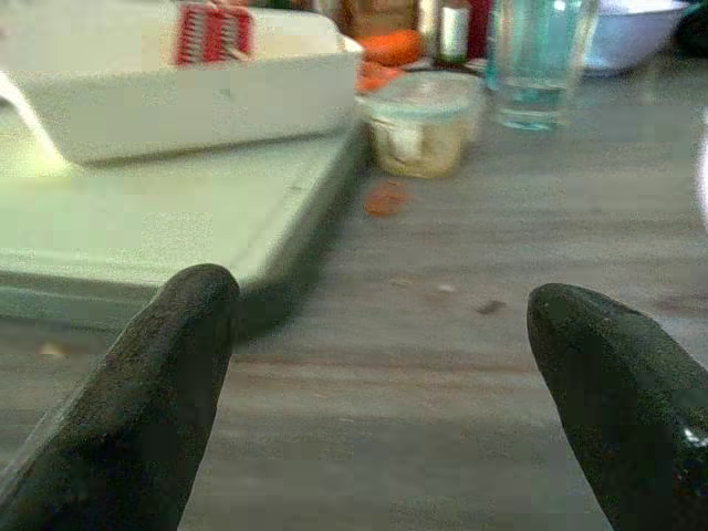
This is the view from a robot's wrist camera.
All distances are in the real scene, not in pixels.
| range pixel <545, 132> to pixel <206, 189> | 25.9cm |
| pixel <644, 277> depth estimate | 19.5cm |
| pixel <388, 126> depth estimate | 26.7cm |
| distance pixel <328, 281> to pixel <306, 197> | 5.0cm |
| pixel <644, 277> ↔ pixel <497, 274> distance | 6.3cm |
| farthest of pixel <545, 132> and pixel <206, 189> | pixel <545, 132> |
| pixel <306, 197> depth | 22.5cm |
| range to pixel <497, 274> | 20.1cm |
